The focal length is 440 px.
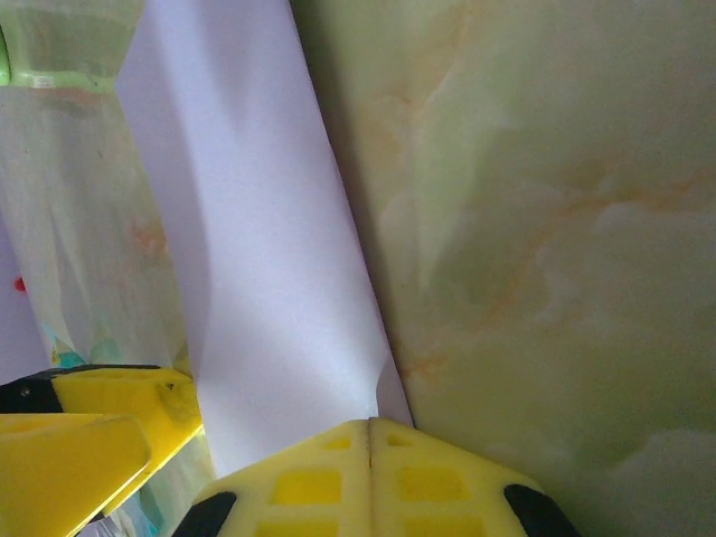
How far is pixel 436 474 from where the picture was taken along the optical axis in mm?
71

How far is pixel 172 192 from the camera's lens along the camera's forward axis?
0.469 ft

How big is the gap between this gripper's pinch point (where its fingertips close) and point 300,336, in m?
0.029

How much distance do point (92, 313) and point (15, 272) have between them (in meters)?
0.440

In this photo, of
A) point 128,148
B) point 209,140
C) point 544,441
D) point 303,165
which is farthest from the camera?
point 128,148

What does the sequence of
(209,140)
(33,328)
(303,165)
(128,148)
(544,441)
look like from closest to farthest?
(544,441)
(303,165)
(209,140)
(128,148)
(33,328)

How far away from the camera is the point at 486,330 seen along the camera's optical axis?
69 mm

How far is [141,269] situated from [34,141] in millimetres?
180

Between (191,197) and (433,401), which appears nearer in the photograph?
(433,401)

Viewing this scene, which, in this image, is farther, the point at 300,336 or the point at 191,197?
the point at 191,197

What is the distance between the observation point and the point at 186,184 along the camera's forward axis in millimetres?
133

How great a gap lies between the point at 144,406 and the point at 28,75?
218 millimetres

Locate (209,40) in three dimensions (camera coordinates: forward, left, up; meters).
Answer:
(0.104, 0.036, 0.055)

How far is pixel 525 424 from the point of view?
2.66 inches

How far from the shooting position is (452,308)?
2.85 inches

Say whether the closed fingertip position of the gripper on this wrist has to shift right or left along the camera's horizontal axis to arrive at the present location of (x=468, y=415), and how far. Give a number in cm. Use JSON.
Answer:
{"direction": "right", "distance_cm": 1.7}

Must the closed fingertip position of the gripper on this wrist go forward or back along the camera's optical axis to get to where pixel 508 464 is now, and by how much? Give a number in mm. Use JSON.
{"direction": "back", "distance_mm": 21}

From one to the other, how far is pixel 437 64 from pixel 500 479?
6.3 centimetres

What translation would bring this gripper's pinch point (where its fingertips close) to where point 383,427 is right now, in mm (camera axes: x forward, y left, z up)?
(-8, -3, 6)

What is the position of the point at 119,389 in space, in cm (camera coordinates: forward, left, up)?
(16.5, 9.3, -4.6)

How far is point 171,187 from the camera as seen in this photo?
0.142m

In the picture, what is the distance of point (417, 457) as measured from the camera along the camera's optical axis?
73 millimetres

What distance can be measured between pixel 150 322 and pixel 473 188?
0.176 m

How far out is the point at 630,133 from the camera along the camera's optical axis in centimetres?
4.9

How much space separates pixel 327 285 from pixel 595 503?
6.0 centimetres

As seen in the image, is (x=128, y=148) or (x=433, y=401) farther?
(x=128, y=148)

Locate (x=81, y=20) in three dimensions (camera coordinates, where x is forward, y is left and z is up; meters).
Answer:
(0.168, 0.109, 0.097)
